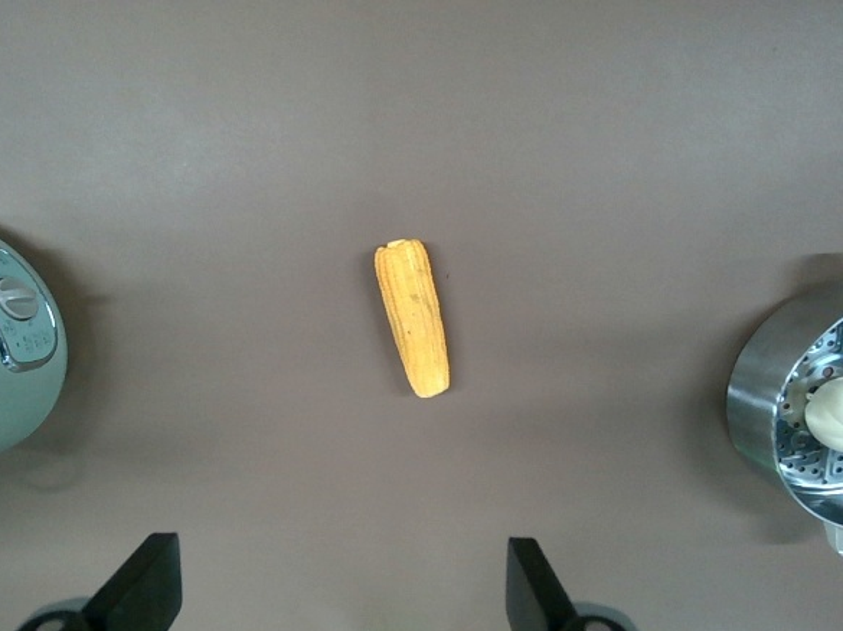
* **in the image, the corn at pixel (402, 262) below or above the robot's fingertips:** above
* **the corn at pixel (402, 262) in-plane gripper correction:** right 1 in; up 4 in
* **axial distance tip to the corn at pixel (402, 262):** 14 in
